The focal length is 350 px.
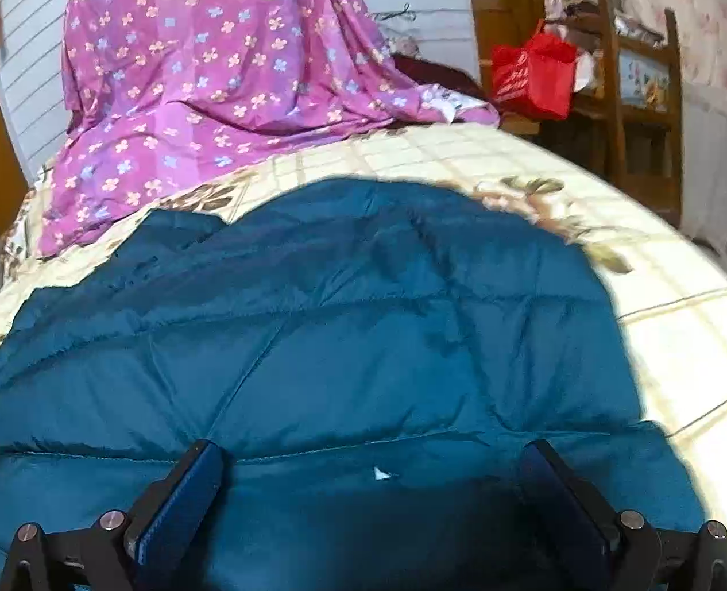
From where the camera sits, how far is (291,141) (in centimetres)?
87.6

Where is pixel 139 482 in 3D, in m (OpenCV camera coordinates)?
(-0.084, 0.066, 0.098)

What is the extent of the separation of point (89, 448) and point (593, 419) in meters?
0.199

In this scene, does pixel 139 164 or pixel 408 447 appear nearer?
pixel 408 447

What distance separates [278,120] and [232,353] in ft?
3.044

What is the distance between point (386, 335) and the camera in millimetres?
127

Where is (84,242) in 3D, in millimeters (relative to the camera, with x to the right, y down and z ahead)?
(-630, -146, 613)

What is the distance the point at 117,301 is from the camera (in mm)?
154

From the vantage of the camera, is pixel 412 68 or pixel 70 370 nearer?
pixel 70 370

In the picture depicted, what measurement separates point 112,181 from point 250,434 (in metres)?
0.878

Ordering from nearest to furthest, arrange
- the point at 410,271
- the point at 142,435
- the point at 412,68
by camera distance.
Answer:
1. the point at 142,435
2. the point at 410,271
3. the point at 412,68

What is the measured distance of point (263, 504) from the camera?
9.4cm

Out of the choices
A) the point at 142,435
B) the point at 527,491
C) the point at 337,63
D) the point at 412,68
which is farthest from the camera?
the point at 412,68

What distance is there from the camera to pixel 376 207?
220mm

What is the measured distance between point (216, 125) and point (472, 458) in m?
1.040

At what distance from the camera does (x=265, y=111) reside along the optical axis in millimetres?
872

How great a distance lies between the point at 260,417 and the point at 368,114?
932 mm

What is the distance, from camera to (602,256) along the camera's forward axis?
264 mm

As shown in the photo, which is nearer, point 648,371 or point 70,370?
point 70,370

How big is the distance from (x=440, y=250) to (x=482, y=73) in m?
1.228

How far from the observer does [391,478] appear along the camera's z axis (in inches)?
3.92

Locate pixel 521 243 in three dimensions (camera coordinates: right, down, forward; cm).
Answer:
(7.5, -2.7, 15.6)

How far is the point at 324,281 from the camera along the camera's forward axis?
0.151m
